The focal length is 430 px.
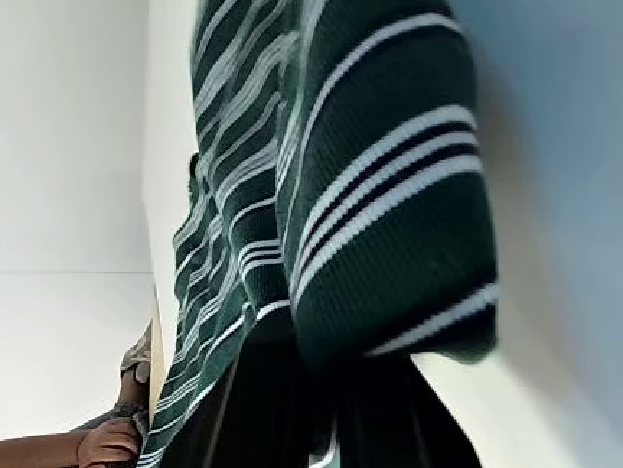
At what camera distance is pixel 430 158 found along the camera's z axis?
0.215ft

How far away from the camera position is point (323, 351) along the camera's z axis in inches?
2.56

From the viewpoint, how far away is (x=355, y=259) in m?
0.07

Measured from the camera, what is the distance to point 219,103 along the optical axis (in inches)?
9.91

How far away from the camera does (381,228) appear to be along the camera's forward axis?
0.06m

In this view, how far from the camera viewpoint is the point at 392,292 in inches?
2.43

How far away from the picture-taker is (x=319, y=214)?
71 millimetres

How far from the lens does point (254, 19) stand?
231 mm

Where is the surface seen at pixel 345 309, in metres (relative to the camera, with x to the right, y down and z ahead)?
(0.005, 0.011, 0.064)

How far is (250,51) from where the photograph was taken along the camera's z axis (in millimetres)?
229
